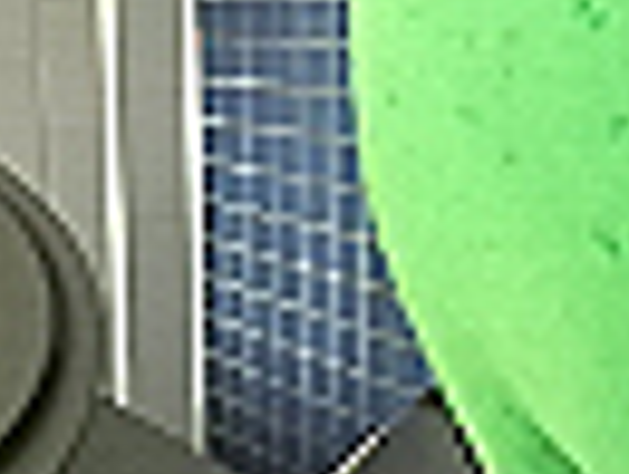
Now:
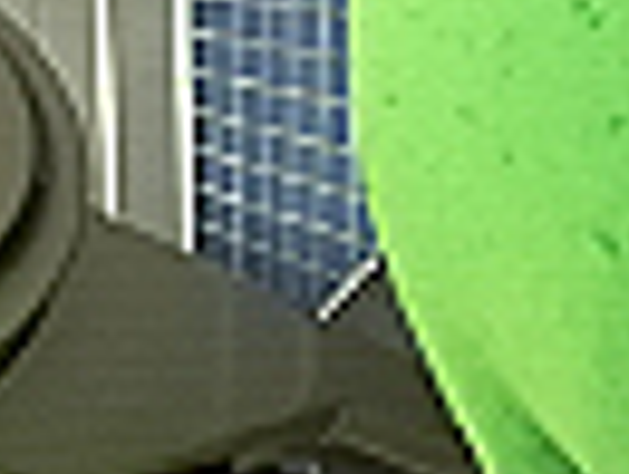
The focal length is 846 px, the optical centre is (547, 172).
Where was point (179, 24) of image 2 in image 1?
[190, 152]
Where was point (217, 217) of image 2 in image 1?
[229, 348]
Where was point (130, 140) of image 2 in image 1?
[140, 272]
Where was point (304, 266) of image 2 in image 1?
[316, 400]
